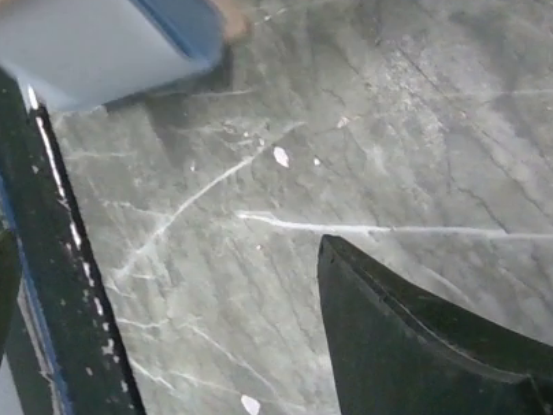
Determine whether point (483,126) is positioned at a distance of less than 300 mm from the camera. (yes/no)
Answer: Yes
For my depth test, please say which of point (201,158) and point (82,359) is the farther object.
Answer: Point (82,359)
I need to know which is nearer the camera, point (242,315) or point (442,323).
Answer: Point (442,323)
ok so point (381,162) and point (162,411), which one is further away from the camera in this shot
Answer: Point (162,411)
Could you work out the distance between point (201,158) and point (381,162) in millimeters?
Answer: Roughly 81 mm
